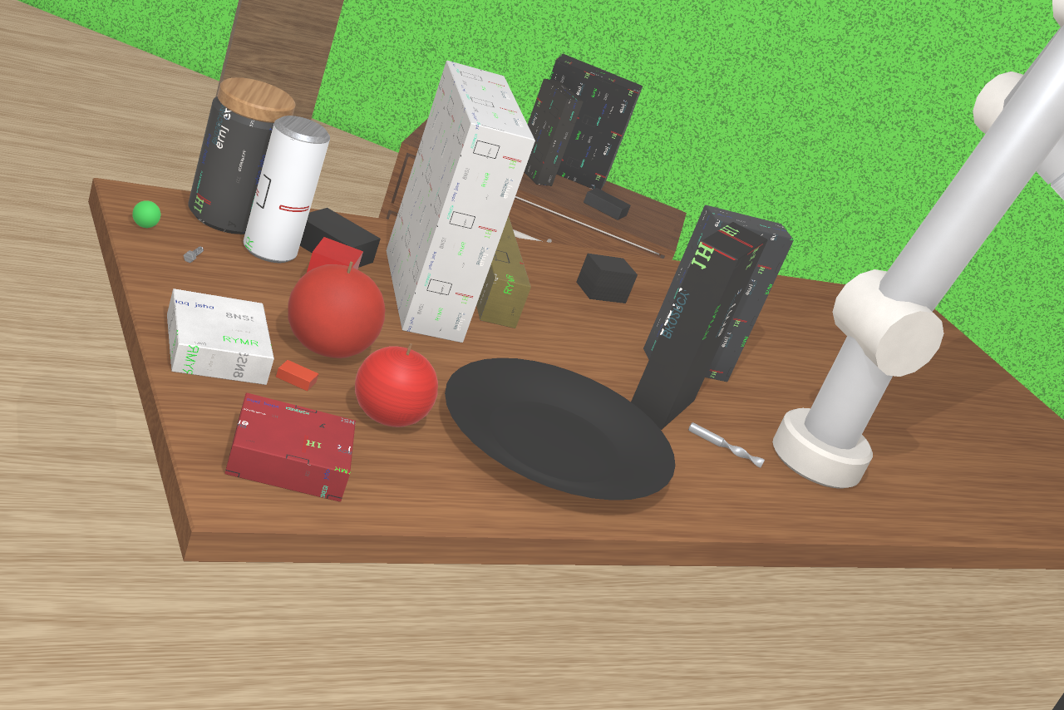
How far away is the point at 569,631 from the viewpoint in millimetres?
2444

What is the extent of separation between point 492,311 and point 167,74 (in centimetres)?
314.0

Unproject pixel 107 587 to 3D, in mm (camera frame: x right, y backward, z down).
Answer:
(-674, -2147, 369)

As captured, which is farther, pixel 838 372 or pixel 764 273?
pixel 764 273

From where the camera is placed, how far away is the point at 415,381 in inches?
42.68

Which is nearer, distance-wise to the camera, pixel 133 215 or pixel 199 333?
pixel 199 333

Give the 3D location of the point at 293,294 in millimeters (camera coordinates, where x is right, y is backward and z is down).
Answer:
(-204, -1155, -52)

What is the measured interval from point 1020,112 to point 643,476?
449mm

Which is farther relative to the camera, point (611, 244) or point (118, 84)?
point (118, 84)

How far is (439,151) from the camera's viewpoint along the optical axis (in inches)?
49.91

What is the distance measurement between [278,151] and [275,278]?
0.391ft

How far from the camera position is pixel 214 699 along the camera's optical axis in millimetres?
2017

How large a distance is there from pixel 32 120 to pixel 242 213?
8.260 feet

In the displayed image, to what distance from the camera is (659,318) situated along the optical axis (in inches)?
54.61

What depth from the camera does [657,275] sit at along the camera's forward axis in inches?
63.20

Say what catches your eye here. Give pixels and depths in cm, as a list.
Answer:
- bolt (193, 254): 124.2 cm

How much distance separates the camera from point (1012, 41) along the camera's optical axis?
12.367 feet

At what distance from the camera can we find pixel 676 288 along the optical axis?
136.3 centimetres
